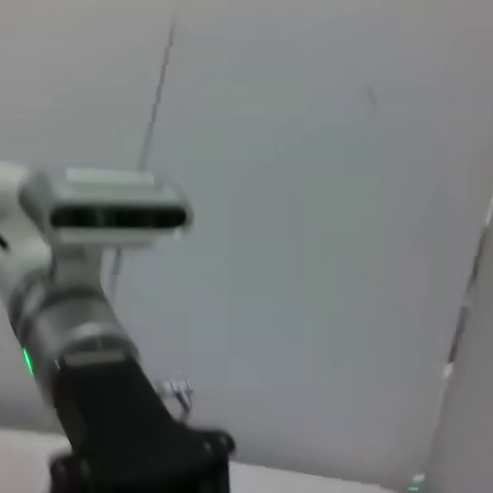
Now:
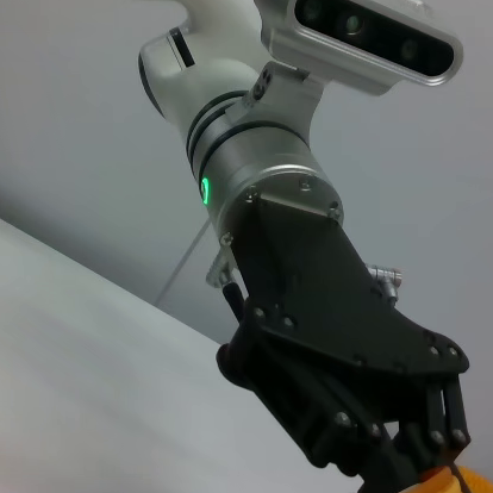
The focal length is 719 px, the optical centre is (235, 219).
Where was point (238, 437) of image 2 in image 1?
out of view
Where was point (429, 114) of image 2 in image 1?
[242, 189]
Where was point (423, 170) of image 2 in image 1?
[255, 235]
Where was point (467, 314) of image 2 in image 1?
[336, 340]
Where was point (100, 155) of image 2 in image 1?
out of view
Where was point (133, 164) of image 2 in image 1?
[2, 321]
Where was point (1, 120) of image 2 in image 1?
out of view
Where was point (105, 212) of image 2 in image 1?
out of view
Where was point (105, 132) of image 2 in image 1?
out of view
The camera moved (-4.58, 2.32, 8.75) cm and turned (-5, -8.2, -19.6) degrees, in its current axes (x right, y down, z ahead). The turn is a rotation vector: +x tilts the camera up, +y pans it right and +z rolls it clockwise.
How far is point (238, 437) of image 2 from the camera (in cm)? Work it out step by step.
Match in image 1: out of view, so can't triangulate
Depth ~ 56.0 cm
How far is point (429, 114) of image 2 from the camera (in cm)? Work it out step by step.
Match in image 1: (242, 189)
Lens distortion: small
With the camera's turn undone = (242, 189) rotated by (5, 8.2, 19.6) degrees = (365, 148)
Parallax in x = 365 - 429 = -64 px
Pixels from centre = 365 - 235 = 130 px
Depth = (focal length * move right - pixels from centre * move ahead) / parallax = (719 * (-4.58) - 130 * 8.75) / (-64) = (-3293.02 - 1137.5) / (-64) = -4430.52 / (-64) = 69.2 cm
